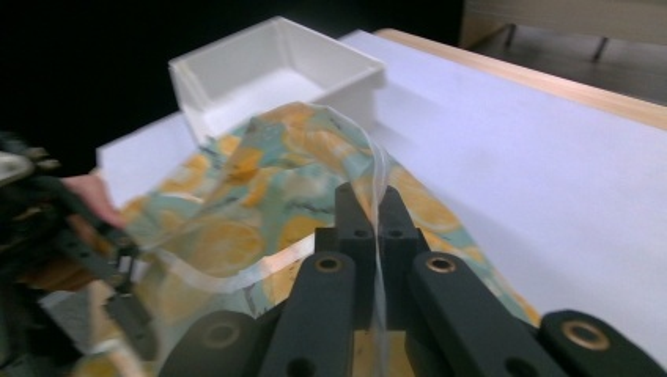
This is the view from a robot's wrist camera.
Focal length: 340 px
Input: So how far away from us is point (507, 49) in this picture? Reply in plain English.
Output: Point (507, 49) lies at roughly 171.8 cm from the camera.
Input: Point (129, 66) — depth? Reply in plain English.
Output: The estimated depth of point (129, 66) from the camera is 75.2 cm.
Input: Which is nearer in depth, point (593, 63) or point (658, 129)? Reply in plain English.
Output: Point (593, 63) and point (658, 129) differ in depth, and the closer of them is point (658, 129).
Input: Depth comparison between point (622, 19) and point (501, 214): which is farther? Reply in plain English.
Output: Of the two, point (622, 19) and point (501, 214), the farther is point (622, 19).
Input: How far away does point (172, 40) sit from the point where this was shot? Reply in plain English.
Output: The camera sees point (172, 40) at a depth of 76.3 cm.
Input: I'd like to know the distance between point (593, 63) and point (658, 129). Reply in plain English.
Output: The distance from point (593, 63) to point (658, 129) is 151.3 cm.
